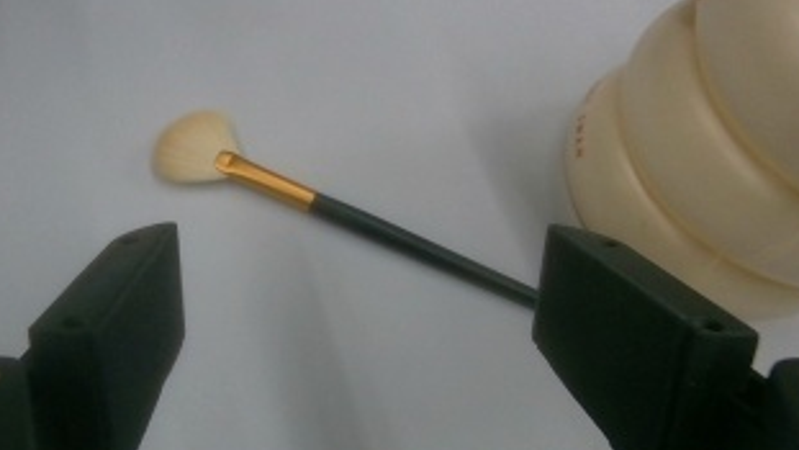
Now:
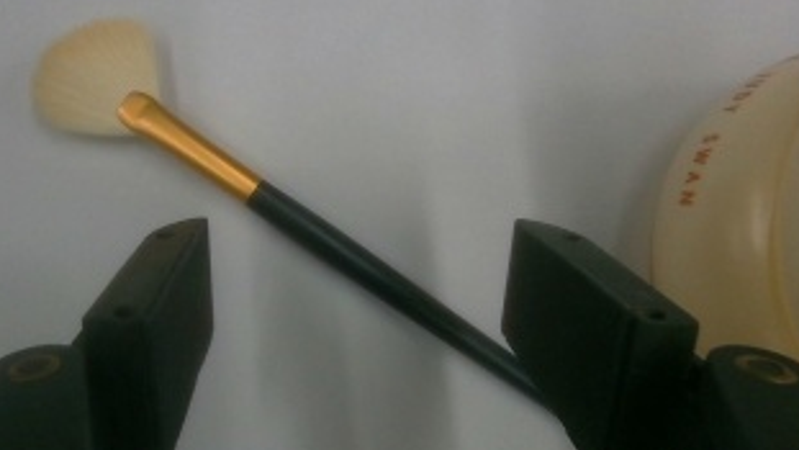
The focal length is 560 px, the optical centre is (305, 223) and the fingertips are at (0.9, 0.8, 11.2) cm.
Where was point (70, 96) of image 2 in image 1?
[182, 158]
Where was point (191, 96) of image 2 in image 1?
[260, 149]
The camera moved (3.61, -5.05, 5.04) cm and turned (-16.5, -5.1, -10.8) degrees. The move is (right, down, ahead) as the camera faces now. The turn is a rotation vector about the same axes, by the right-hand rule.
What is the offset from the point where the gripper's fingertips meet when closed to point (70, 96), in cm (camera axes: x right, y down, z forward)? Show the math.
Match in image 1: (182, 158)
Lens distortion: small
Corrected for the turn = (182, 158) rotated by (16.5, 5.1, 10.8) degrees = (256, -32)
Disparity in x = 256 - 70 = 186 px
Pixels from centre = 256 - 305 = -49 px
Depth = (focal length · move right - pixels from centre · move ahead) / disparity = (560 · 3.61 - (-49) · 5.04) / 186 = (2021.6 - (-246.96)) / 186 = 2268.56 / 186 = 12.2 cm
Right of the camera = (x - centre x) · depth / focal length = (70 - 305) · 12.2 / 560 = -5.1 cm
Down from the camera = (y - centre y) · depth / focal length = (96 - 223) · 12.2 / 560 = -2.8 cm
From the fingertips = (right, down, depth) - fingertips = (-5.1, -2.8, 12.2) - (0.9, 0.8, 11.2) = (-6.0, -3.6, 1.0) cm
Would closing now pinch that exact spot? no
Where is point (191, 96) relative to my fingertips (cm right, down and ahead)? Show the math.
Match in image 1: (260, 149)
Lens distortion: small
Corrected for the turn = (260, 149) rotated by (16.5, 5.1, 10.8) degrees = (340, -29)
Disparity in x = 340 - 191 = 149 px
Pixels from centre = 340 - 305 = 35 px
Depth = (focal length · move right - pixels from centre · move ahead) / disparity = (560 · 3.61 - 35 · 5.04) / 149 = (2021.6 - 176.4) / 149 = 1845.2 / 149 = 12.4 cm
Right of the camera = (x - centre x) · depth / focal length = (191 - 305) · 12.4 / 560 = -2.5 cm
Down from the camera = (y - centre y) · depth / focal length = (96 - 223) · 12.4 / 560 = -2.8 cm
From the fingertips = (right, down, depth) - fingertips = (-2.5, -2.8, 12.4) - (0.9, 0.8, 11.2) = (-3.4, -3.6, 1.2) cm
Would closing now pinch that exact spot? no
